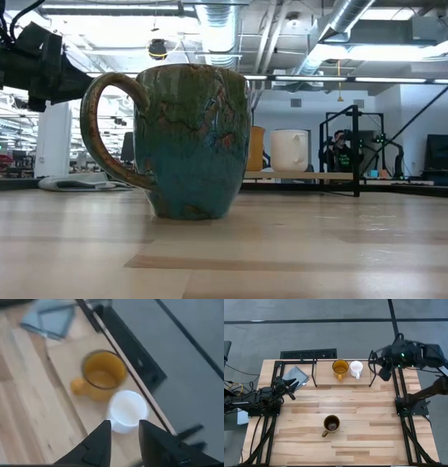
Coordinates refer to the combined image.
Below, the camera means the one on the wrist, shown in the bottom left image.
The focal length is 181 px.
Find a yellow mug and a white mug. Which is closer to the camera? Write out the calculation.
Yellow mug: pixel (102, 372), depth ~ 51.7 cm
White mug: pixel (127, 409), depth ~ 41.8 cm
Depths: 41.8 < 51.7
Closer: white mug
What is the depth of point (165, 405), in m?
1.582
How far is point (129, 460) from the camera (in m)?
0.448
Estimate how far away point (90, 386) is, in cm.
43.7
